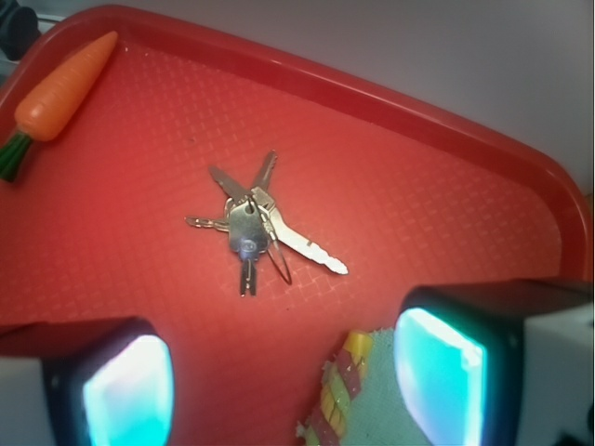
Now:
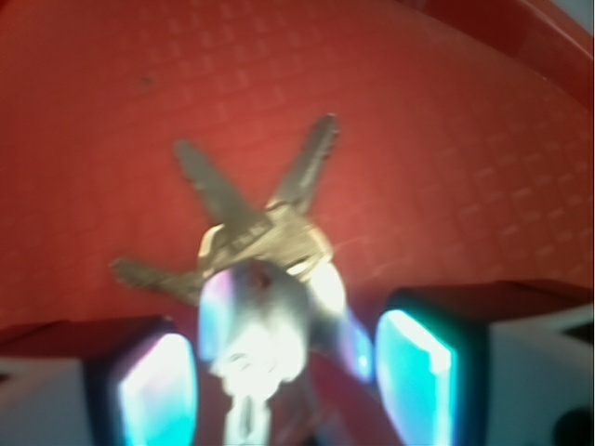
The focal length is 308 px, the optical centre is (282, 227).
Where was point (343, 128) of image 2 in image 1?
[280, 155]
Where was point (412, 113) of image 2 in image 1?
[309, 147]
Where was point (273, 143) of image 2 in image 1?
[251, 164]
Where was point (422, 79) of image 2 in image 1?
[313, 132]
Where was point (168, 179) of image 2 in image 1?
[207, 182]
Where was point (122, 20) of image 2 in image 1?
[175, 112]
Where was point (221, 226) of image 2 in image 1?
[232, 198]
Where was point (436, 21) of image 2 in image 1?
[318, 105]
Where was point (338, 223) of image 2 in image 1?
[281, 193]
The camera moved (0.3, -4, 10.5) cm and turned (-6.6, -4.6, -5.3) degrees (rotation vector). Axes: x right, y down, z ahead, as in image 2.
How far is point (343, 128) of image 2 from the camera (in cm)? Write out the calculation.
Match in image 1: (280, 155)
Lens distortion: small
Corrected for the turn = (280, 155) rotated by (6.6, 4.6, 5.3) degrees = (314, 117)
Shift in x = 314 − 343 = -29 px
Pixels from centre = 314 − 282 = 32 px
Depth = (focal length × move right − pixels from centre × move ahead) ÷ shift = (308 × 0.3 − 32 × 10.5) ÷ (-29) = (92.4 − 336) ÷ (-29) = -243.6 ÷ (-29) = 8.4 cm
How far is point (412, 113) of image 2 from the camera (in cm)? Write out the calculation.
Match in image 1: (309, 147)
Lens distortion: small
Corrected for the turn = (309, 147) rotated by (6.6, 4.6, 5.3) degrees = (345, 111)
Shift in x = 345 − 412 = -67 px
Pixels from centre = 345 − 282 = 63 px
Depth = (focal length × move right − pixels from centre × move ahead) ÷ shift = (308 × 0.3 − 63 × 10.5) ÷ (-67) = (92.4 − 661.5) ÷ (-67) = -569.1 ÷ (-67) = 8.5 cm
